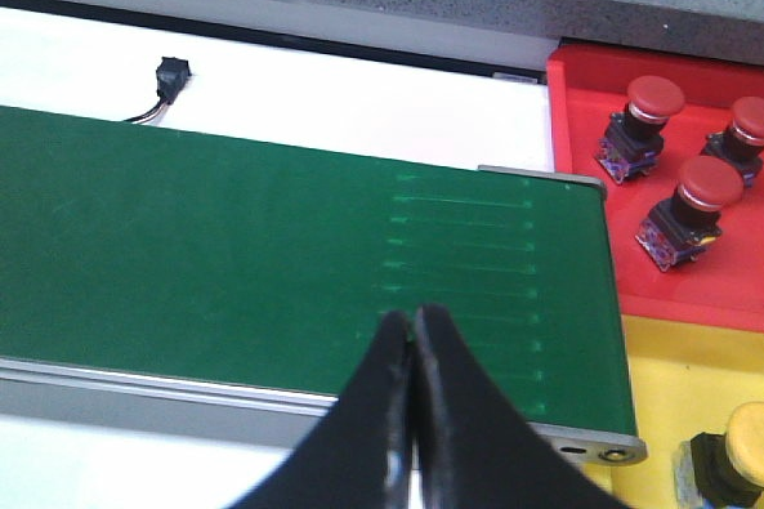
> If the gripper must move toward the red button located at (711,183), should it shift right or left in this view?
Right
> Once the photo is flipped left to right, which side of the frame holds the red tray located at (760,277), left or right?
Left
